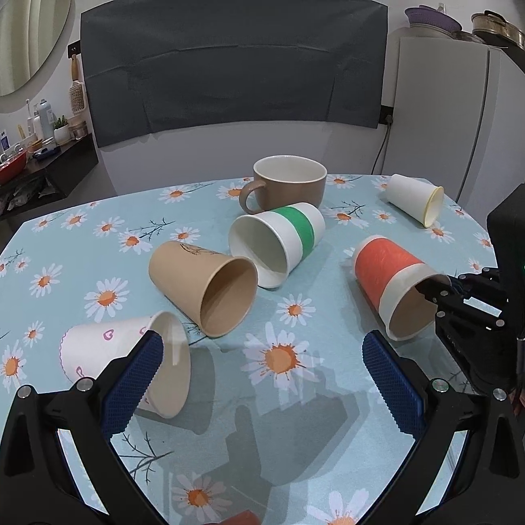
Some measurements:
- How long is the brown cup at (198, 292) in actual size (m)? Reply in plain English.
- 0.098 meters, roughly.
- Which lies at the greater depth: the fridge at (460, 154) or the brown cup at (198, 292)? Reply in plain English.
- It's the fridge.
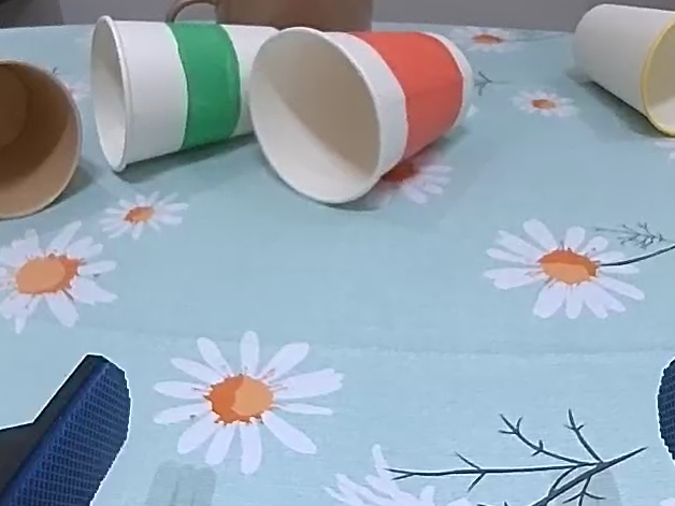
- Which lies at the greater depth: the small white cup at (670, 63) or the orange-banded paper cup at (342, 107)? Reply in plain English.
- It's the small white cup.
